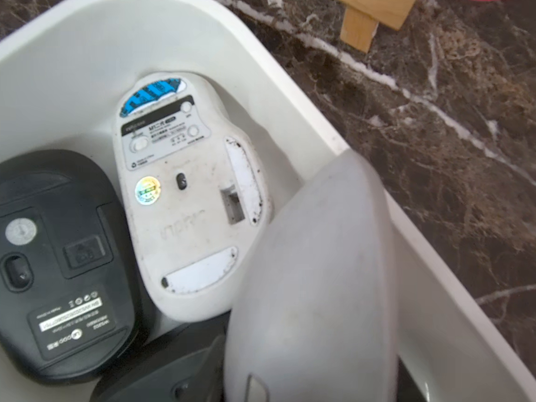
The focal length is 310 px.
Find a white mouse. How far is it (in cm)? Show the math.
Location: (191, 173)
Edges: (164, 72), (224, 311)
Span in the image = √((224 − 164)² + (311 − 72)²) = 246 px
Actual span ≈ 10.6 cm
Depth = focal length × actual span / span in the image = 310 × 10.6 / 246 = 13.4 cm
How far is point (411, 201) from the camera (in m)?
0.178
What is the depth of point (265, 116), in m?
0.134
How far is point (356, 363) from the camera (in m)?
0.060
